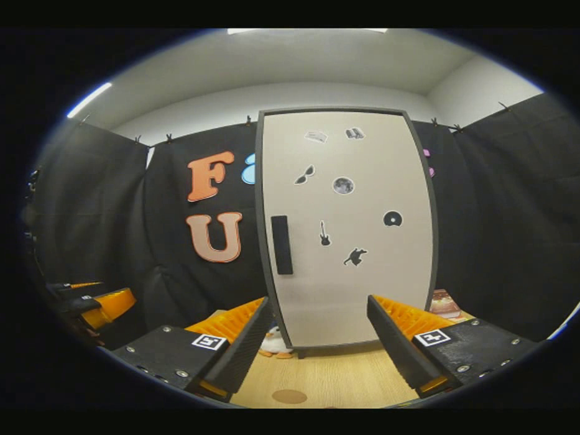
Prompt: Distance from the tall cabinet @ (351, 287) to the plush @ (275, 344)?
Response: Roughly 38.7 cm.

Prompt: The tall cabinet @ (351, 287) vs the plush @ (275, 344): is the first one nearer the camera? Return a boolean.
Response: True

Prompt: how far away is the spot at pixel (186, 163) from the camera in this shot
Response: Roughly 97.1 cm.

